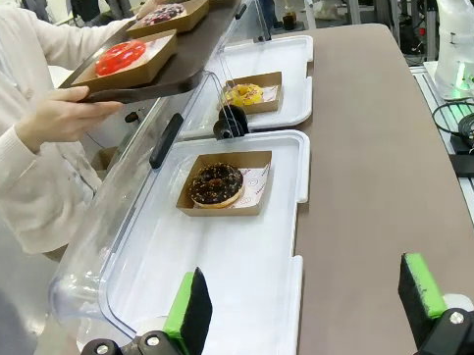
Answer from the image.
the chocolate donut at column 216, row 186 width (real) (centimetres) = 9
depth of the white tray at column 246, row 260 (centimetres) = 49
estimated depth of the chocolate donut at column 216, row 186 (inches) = 23
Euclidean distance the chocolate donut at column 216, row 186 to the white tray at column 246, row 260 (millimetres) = 143
